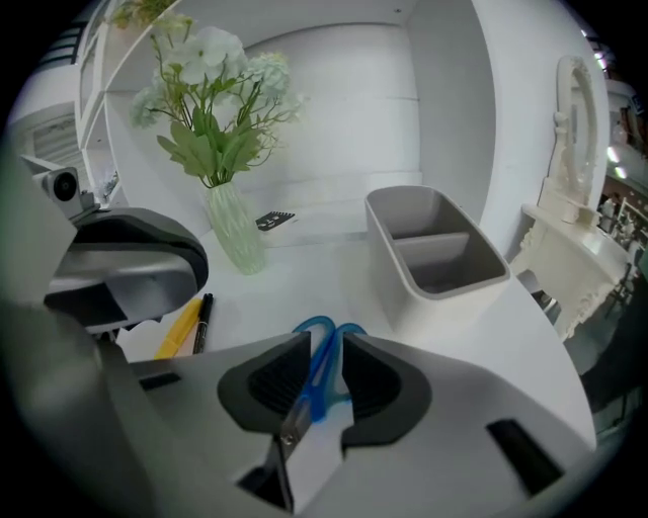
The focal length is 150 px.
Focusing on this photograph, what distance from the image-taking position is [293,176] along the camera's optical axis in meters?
0.39

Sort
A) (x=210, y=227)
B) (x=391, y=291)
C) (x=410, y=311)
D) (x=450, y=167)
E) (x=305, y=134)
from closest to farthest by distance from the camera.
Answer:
(x=410, y=311) → (x=391, y=291) → (x=450, y=167) → (x=305, y=134) → (x=210, y=227)

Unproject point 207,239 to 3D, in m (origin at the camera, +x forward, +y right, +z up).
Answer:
(0.396, -0.364, 0.060)

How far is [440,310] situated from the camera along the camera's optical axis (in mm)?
74

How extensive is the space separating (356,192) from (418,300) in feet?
1.23

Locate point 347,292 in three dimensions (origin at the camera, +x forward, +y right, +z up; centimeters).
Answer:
(16.6, 2.4, -3.8)

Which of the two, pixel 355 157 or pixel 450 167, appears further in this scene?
pixel 355 157

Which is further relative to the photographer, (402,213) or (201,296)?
(201,296)

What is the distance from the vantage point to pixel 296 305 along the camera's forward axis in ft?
0.54

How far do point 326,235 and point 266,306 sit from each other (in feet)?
0.48

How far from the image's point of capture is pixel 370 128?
302 mm

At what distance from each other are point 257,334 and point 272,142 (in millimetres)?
441

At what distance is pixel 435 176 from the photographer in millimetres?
280

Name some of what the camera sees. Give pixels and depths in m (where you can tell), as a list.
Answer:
- grey two-compartment organizer [434, 249]: 0.115 m
- white mirror stand [577, 141]
- white desk [303, 272]: 0.203 m
- yellow pen [180, 327]
- black marker [204, 320]: 0.143 m

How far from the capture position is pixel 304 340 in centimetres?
10.0

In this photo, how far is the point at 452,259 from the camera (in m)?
0.12

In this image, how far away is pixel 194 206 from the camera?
402 millimetres

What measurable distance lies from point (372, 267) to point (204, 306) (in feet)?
0.70
